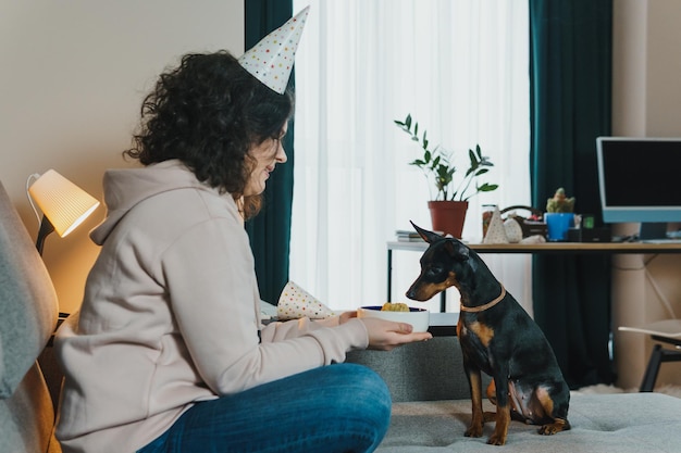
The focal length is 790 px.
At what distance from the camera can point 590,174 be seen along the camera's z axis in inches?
166

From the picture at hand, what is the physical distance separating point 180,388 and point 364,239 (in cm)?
278

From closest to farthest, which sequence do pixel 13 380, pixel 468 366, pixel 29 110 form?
pixel 13 380
pixel 468 366
pixel 29 110

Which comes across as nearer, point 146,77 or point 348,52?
point 146,77

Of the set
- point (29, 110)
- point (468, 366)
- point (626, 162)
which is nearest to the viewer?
point (468, 366)

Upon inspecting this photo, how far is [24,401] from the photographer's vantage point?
4.11 ft

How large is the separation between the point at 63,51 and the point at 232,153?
94 centimetres

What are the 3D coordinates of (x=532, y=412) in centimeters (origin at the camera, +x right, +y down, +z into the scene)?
(40, 39, 167)

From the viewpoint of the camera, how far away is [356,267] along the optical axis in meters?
3.93

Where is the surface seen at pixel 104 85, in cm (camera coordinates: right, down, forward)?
(-61, -36, 204)

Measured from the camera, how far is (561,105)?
4191 millimetres

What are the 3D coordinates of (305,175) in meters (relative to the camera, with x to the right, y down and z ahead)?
(-0.17, -0.25, 3.85)

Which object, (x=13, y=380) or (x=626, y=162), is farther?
(x=626, y=162)

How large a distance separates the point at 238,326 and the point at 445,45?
3143mm

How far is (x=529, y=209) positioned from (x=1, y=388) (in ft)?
10.0

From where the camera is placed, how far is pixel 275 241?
3.73 meters

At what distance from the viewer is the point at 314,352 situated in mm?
1263

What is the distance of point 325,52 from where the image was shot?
3836 mm

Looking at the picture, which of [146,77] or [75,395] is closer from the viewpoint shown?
[75,395]

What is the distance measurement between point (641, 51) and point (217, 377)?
3.51 m

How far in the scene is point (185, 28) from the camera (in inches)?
81.7

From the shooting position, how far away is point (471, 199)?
407 centimetres

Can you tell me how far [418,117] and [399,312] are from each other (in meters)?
2.72
